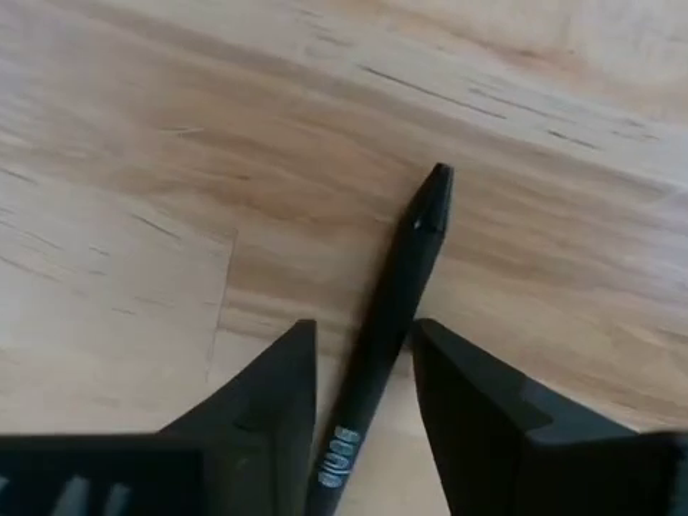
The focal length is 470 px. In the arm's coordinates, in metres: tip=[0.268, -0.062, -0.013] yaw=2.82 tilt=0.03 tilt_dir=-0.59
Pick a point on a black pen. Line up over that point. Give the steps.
Black pen: pixel (419, 238)
Going straight down, the gripper lands at: (370, 337)
Offset right in the image ≈ 0.009 m
Offset up in the image ≈ 0.025 m
Image right, in the arm's axes = (cos(yaw), sin(yaw)) = (cos(2.82), sin(2.82)) = (-0.949, 0.316)
Image up, in the arm's axes = (-sin(yaw), cos(yaw)) = (-0.316, -0.949)
Move = offset right × image right + offset up × image up = 0.009 × (-0.949, 0.316) + 0.025 × (-0.316, -0.949) = (-0.016, -0.021) m
Target = tip + move = (0.268, -0.062) + (-0.016, -0.021) = (0.252, -0.083) m
Length of the move = √((-0.016)² + (-0.021)²) = 0.026 m
Already lined up (within 0.02 m)? 0.026 ≥ 0.02, so no
